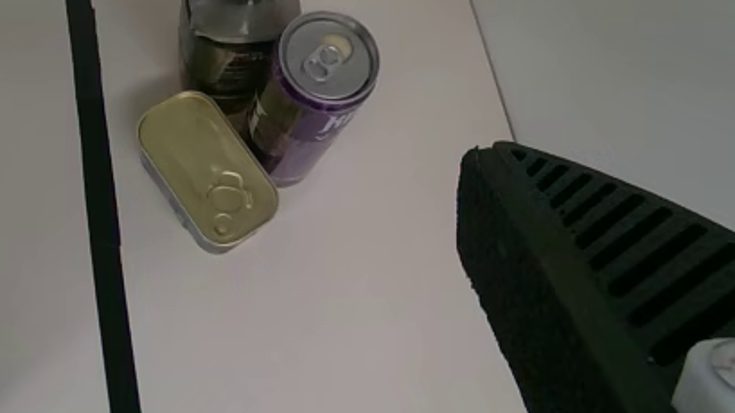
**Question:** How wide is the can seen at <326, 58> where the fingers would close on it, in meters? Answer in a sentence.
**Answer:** In reality, the can seen at <326, 58> is 0.052 meters wide.

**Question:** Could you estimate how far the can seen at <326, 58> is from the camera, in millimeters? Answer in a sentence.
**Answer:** The distance from the camera to the can seen at <326, 58> is 368 millimeters.

